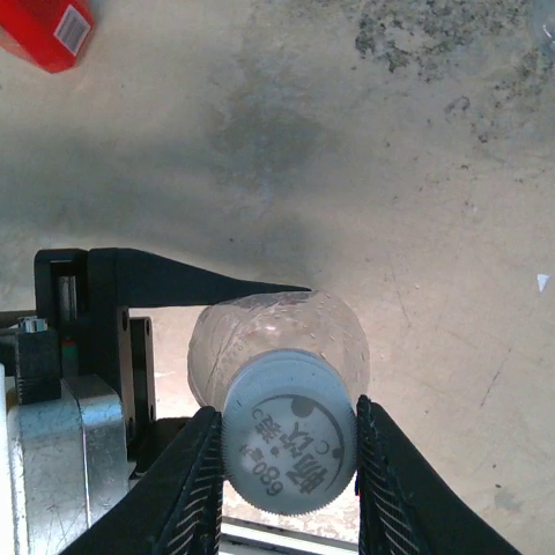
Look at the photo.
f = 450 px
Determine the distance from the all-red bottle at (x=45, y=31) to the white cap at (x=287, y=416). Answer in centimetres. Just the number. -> 32.4
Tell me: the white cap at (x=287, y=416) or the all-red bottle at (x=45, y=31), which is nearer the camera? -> white cap
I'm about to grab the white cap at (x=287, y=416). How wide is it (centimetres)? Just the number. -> 2.7
